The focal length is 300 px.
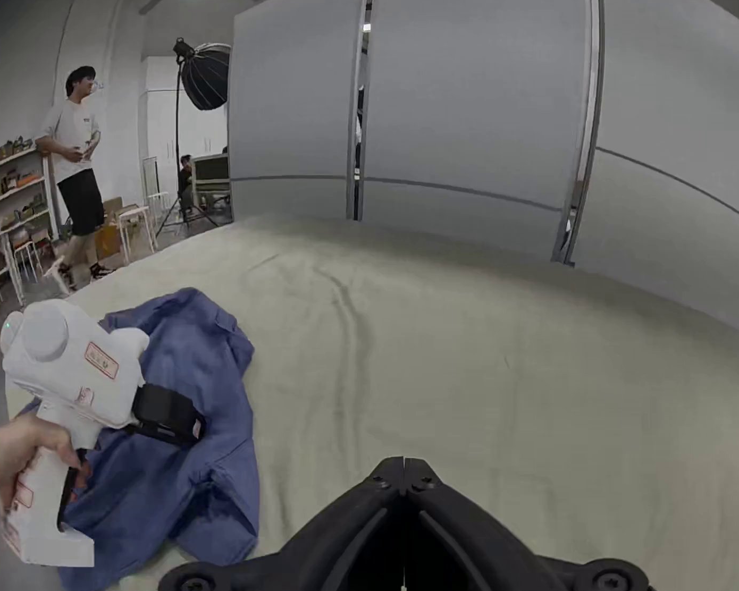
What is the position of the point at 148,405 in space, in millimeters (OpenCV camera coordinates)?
(-209, 93, 222)

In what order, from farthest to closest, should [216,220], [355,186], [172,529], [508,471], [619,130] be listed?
1. [216,220]
2. [355,186]
3. [619,130]
4. [508,471]
5. [172,529]

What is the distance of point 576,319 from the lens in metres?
0.497

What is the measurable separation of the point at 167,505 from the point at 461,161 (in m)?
1.411

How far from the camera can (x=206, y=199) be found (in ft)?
13.013

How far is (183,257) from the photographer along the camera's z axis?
0.776 metres

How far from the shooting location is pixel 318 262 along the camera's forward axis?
2.325ft

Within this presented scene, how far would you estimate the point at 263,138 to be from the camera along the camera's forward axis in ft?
5.276

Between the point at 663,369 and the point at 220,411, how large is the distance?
682mm

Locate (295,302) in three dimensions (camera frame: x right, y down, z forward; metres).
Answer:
(-0.132, 0.011, 0.529)

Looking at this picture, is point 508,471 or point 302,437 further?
point 302,437

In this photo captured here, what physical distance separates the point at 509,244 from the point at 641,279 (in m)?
0.645

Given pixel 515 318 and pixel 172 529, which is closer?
pixel 172 529

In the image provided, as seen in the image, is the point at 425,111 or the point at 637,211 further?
the point at 425,111

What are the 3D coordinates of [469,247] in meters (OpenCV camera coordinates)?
(0.296, -0.149, 0.869)

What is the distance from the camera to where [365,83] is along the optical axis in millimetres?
1252

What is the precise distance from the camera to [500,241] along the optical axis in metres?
1.265

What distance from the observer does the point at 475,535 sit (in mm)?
53

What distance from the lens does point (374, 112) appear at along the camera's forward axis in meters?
1.297

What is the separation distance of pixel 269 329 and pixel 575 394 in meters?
0.454

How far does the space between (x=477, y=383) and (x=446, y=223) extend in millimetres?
1126

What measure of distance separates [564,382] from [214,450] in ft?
1.413

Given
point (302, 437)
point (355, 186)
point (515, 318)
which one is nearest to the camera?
point (302, 437)
